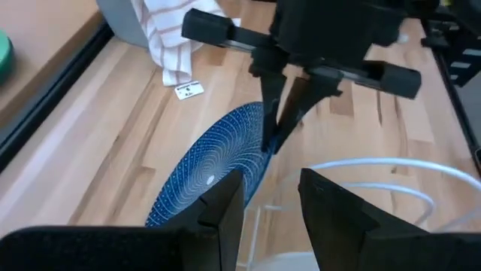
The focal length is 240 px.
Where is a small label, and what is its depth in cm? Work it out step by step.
Location: (191, 89)
Opposite edges: (176, 94), (200, 85)
Size in the image = √((200 - 176)² + (94 - 85)²) = 26 px
True size ≈ 4.8 cm
Depth = focal length · true size / size in the image = 240 · 4.8 / 26 = 44.3 cm
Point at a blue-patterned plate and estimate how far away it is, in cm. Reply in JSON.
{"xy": [224, 150], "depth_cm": 27.8}
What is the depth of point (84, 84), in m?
0.465
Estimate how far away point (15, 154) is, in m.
0.378
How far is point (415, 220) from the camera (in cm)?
33.3
